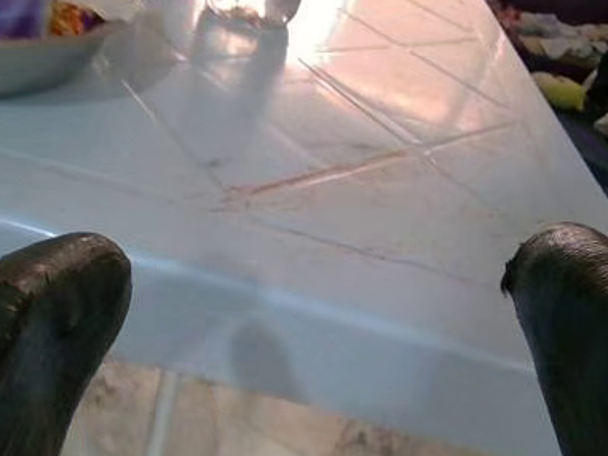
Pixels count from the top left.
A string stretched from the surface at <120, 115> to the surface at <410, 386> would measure 15.3 cm.
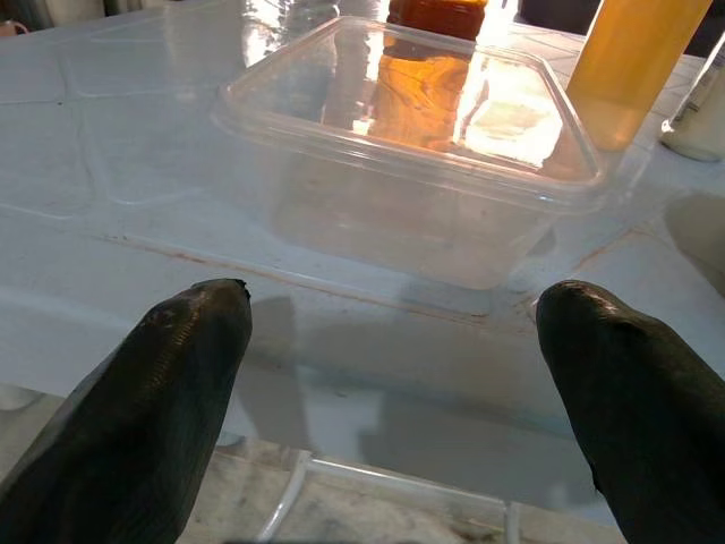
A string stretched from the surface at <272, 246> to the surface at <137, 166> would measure 7.5 cm.
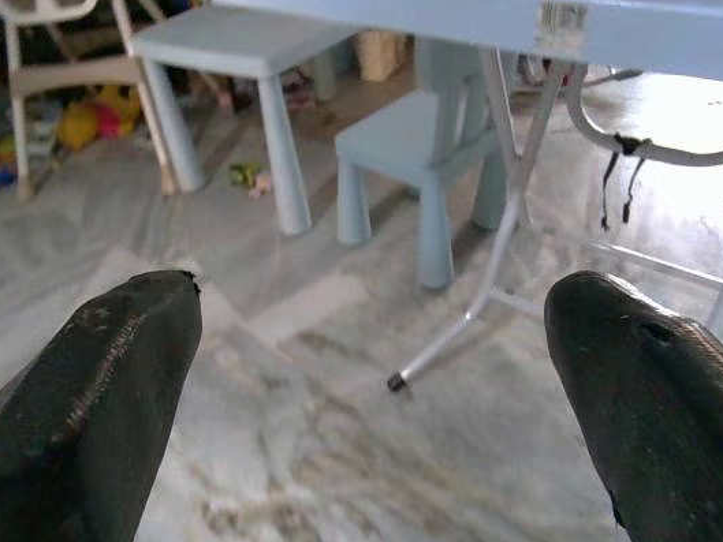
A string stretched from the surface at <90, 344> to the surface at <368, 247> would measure 130.0 cm.
